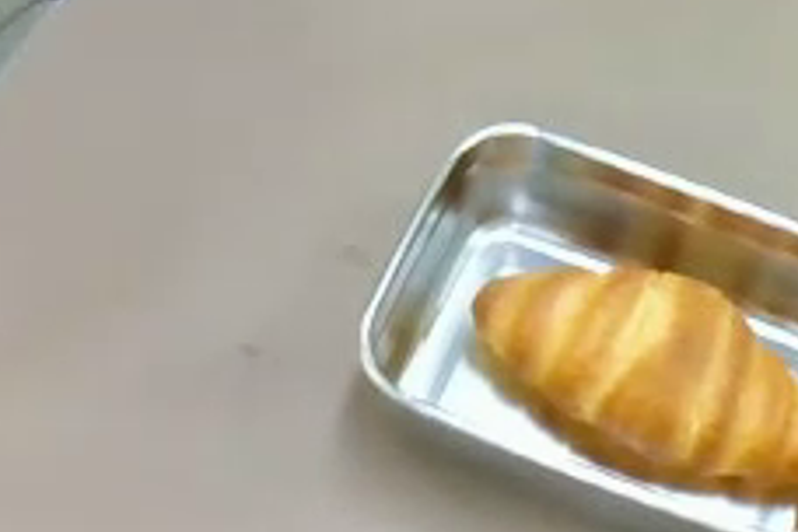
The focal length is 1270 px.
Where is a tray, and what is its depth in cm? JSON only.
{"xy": [523, 201], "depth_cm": 50.5}
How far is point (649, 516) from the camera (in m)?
0.444
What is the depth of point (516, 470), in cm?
46.3
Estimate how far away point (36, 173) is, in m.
0.504
